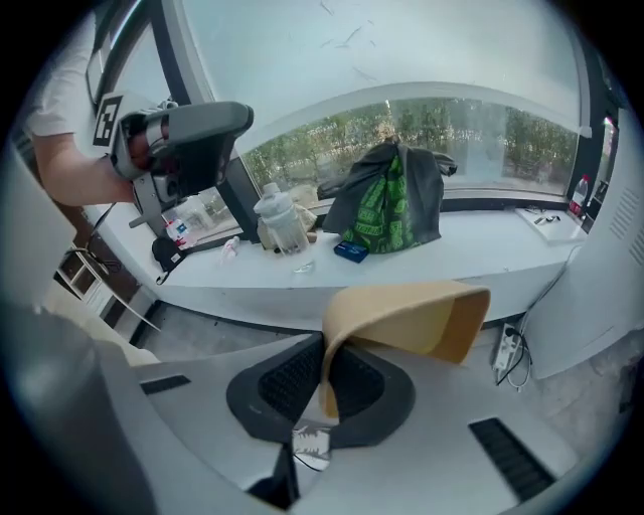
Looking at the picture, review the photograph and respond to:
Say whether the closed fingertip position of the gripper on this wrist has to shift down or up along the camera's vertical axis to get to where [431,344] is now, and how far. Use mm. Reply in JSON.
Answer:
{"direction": "down", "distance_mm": 46}

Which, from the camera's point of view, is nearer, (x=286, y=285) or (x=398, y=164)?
(x=398, y=164)

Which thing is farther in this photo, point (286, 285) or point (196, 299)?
point (196, 299)

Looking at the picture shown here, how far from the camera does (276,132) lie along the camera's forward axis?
43.3 centimetres

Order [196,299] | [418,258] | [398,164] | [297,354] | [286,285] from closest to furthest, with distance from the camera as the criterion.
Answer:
[297,354] < [398,164] < [418,258] < [286,285] < [196,299]

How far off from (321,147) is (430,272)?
545mm

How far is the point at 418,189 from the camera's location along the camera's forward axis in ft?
1.039

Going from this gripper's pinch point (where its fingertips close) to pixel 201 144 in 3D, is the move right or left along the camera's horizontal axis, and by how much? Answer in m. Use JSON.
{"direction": "left", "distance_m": 0.111}

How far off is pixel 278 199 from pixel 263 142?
37.1 cm

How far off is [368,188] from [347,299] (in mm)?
306

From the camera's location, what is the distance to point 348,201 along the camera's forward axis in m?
0.359

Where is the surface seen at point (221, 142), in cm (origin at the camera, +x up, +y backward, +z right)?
(11.2, -11.0, -10.1)

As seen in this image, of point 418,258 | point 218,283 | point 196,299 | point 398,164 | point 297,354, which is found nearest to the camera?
point 297,354

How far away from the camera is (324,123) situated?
0.424 m

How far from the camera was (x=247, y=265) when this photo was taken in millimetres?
548

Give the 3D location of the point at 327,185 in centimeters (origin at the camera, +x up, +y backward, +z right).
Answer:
(15.8, -31.6, 0.7)

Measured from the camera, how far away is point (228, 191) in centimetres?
48.6

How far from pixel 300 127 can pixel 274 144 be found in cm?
12.6

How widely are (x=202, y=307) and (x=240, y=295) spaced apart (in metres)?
0.512

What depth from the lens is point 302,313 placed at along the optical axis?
48.5cm

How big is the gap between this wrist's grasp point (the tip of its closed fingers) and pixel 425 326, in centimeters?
11.5

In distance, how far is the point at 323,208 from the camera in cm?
58.6

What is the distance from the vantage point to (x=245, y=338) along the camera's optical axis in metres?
0.717

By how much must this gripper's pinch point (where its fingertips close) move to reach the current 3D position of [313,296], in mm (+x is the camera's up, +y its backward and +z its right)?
(-55, -298, -23)

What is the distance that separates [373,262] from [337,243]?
0.473 feet

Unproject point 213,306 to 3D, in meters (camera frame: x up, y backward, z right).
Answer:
(-0.255, -0.655, -0.568)

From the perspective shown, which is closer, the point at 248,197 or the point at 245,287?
the point at 245,287
